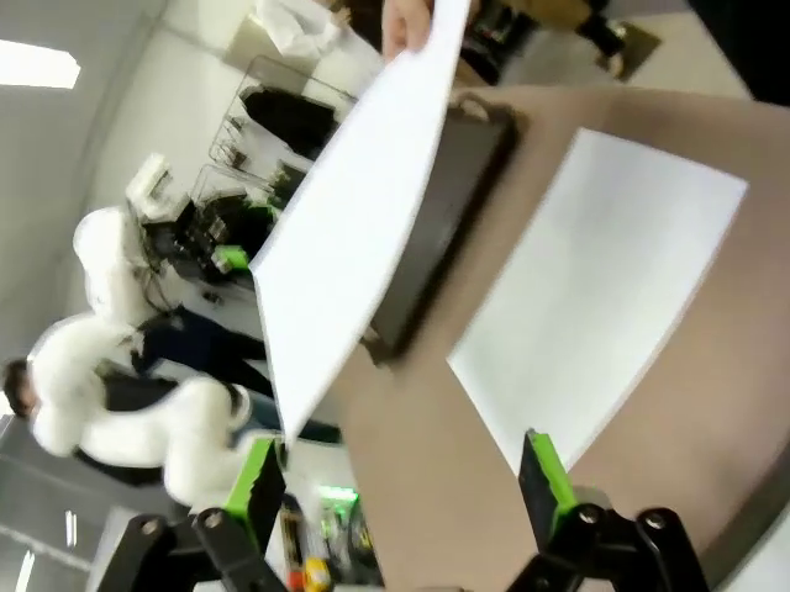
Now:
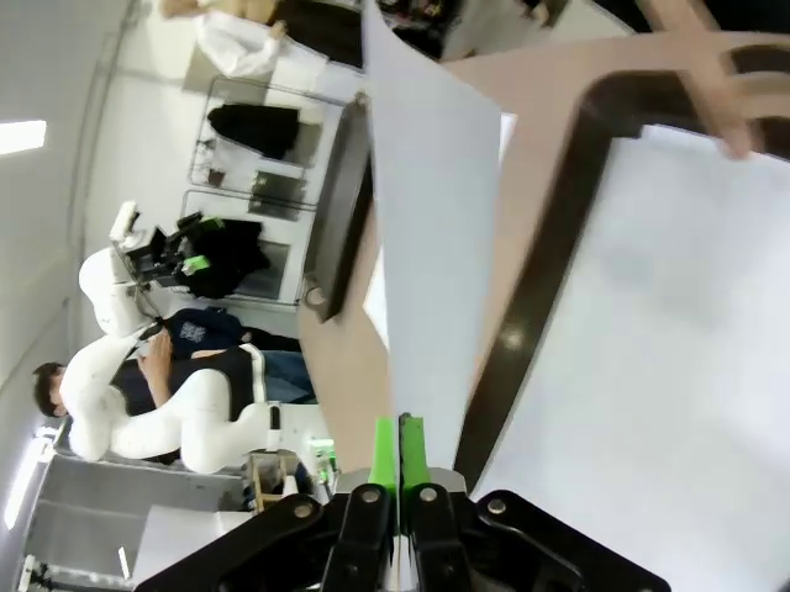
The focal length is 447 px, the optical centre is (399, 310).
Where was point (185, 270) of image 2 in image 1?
[220, 265]
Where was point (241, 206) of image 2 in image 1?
[256, 194]
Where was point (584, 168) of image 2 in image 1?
out of view
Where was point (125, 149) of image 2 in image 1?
[150, 110]
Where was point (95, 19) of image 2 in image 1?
out of view
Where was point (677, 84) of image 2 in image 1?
out of view
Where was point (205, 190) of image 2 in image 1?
[223, 169]
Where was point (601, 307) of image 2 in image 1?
out of view
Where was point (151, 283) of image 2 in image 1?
[166, 268]
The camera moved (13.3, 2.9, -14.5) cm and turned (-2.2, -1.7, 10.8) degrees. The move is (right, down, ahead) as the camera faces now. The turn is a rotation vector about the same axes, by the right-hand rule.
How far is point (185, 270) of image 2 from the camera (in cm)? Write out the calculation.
Same point in image 1: (220, 265)
Lens distortion: too large to triangulate
Depth ~ 67.8 cm
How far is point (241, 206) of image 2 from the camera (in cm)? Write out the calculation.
Same point in image 1: (256, 194)
Lens distortion: too large to triangulate
Depth ~ 433.2 cm
